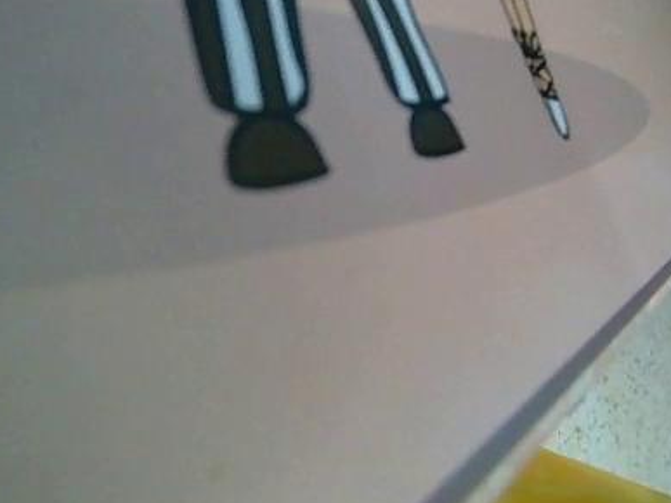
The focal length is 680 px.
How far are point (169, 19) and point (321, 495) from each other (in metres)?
0.035

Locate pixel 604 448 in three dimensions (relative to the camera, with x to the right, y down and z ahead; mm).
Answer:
(100, 73, 249)

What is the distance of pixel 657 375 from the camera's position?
319 mm

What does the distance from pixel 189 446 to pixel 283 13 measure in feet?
0.111

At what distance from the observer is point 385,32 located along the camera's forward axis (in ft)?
0.207

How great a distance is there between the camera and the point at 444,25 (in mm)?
70

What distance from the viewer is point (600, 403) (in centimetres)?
25.9

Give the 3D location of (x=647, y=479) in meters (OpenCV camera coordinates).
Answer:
(0.127, 0.093, 0.272)

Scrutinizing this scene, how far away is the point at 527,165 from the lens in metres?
0.078

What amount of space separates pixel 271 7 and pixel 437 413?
0.120ft

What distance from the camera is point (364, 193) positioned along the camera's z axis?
0.059 meters

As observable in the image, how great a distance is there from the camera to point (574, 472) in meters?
0.074

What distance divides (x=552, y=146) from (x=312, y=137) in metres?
0.040

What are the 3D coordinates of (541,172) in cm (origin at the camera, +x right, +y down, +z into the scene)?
(2.5, -1.0, 8.0)

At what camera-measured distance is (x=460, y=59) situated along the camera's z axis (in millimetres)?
71

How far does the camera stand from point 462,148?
6.9 centimetres
